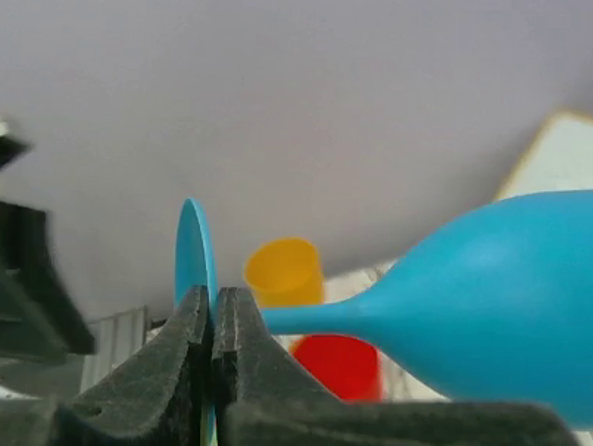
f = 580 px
(1) What's the camera's distance to the surface at column 50, row 275?
a. 28.4 in
b. 15.5 in
c. 52.0 in
Solution: b
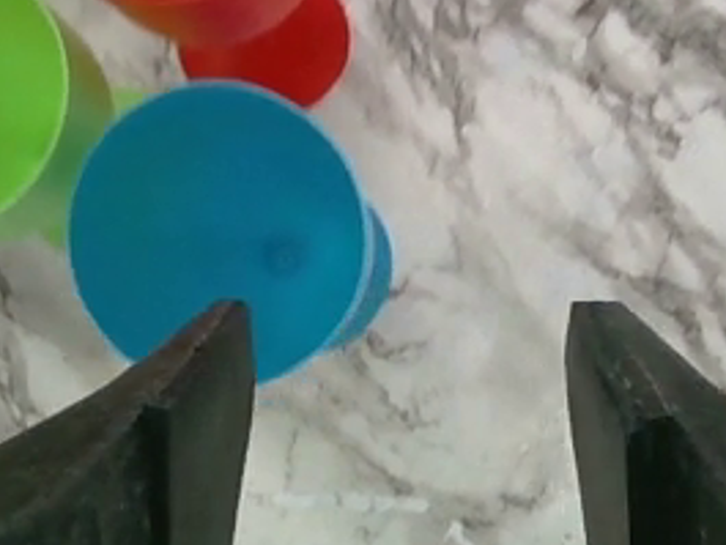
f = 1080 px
(2) What's the camera's distance to the surface at column 308, row 434?
a. 11.6 in
b. 18.0 in
Solution: b
